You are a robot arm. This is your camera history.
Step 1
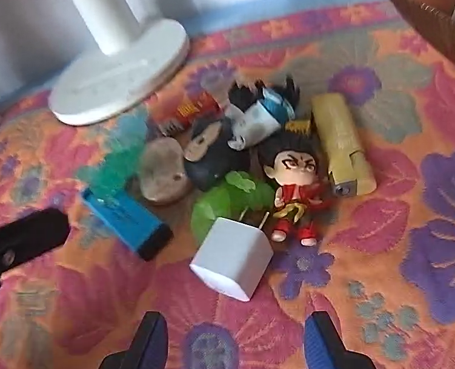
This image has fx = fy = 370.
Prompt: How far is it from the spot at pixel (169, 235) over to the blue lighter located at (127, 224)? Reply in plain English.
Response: My estimate is 2.7 centimeters.

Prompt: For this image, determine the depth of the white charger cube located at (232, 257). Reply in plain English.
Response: Around 16.4 centimeters.

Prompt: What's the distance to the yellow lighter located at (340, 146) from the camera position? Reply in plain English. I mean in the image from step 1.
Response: Somewhere near 20.4 centimeters.

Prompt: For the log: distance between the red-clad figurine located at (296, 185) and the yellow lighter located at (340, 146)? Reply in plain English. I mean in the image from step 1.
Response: Just about 4.0 centimeters.

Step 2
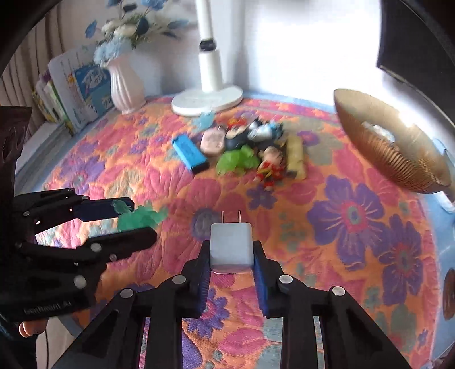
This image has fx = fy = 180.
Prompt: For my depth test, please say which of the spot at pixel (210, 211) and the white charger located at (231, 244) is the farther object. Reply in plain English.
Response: the spot at pixel (210, 211)

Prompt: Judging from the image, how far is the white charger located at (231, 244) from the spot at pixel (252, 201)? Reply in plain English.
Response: It's about 8.7 centimeters.

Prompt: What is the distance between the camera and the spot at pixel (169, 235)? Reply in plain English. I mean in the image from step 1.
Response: Looks like 21.2 centimeters.

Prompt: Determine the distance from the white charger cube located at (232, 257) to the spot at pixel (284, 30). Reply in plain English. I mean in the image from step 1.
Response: I get 24.0 centimeters.

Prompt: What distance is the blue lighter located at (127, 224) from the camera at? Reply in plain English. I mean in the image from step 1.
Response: The camera is 21.5 centimeters from the blue lighter located at (127, 224).

